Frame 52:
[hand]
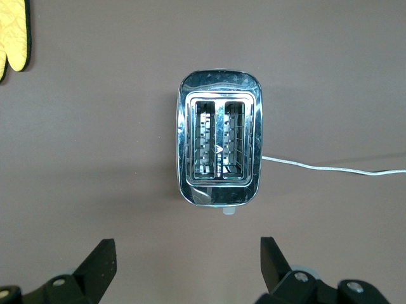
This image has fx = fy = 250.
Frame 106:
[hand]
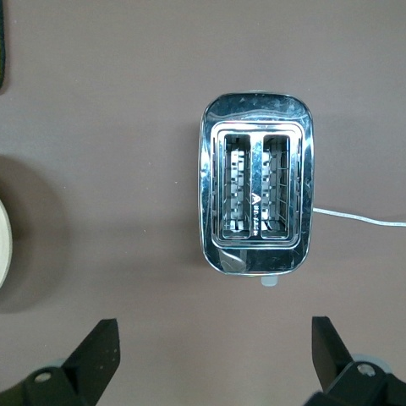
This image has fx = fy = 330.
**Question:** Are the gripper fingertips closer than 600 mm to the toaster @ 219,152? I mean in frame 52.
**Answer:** yes

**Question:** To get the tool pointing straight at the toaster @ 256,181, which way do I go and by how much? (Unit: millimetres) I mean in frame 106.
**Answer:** right 40 mm, up 58 mm

